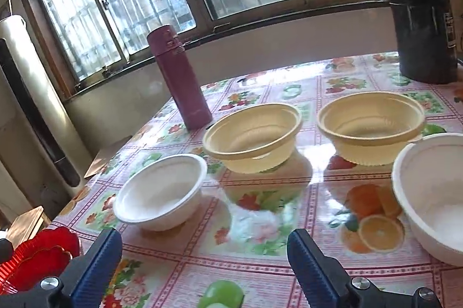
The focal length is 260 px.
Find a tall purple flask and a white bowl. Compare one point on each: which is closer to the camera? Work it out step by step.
Tall purple flask: pixel (167, 49), depth ≈ 45.0 cm
White bowl: pixel (162, 195), depth ≈ 36.1 cm
Comparison: 36.1 < 45.0
Closer: white bowl
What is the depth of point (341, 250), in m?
0.190
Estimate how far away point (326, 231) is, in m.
0.213
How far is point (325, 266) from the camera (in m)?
0.079
